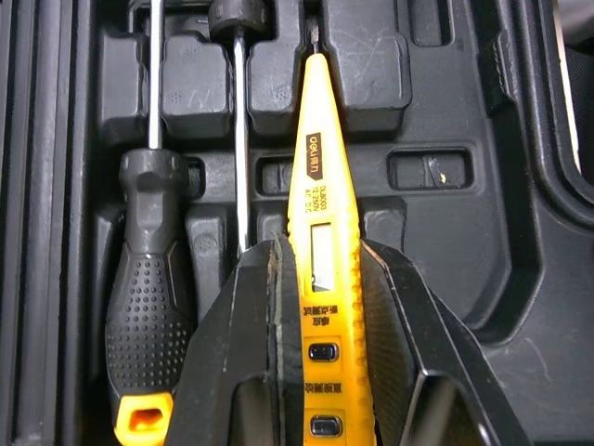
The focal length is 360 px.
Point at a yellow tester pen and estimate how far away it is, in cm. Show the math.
Location: (314, 157)
Edge pixels: (290, 241), (359, 236)
Apparent span = √((359 − 290)² + (241 − 236)²) = 69 px
True span ≈ 1.9 cm
Depth = focal length × true span / apparent span = 360 × 1.9 / 69 = 9.9 cm
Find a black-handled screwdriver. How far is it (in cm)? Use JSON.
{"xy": [144, 307], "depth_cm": 10.2}
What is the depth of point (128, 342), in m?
0.100
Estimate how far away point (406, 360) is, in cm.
6.0
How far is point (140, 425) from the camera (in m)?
0.097
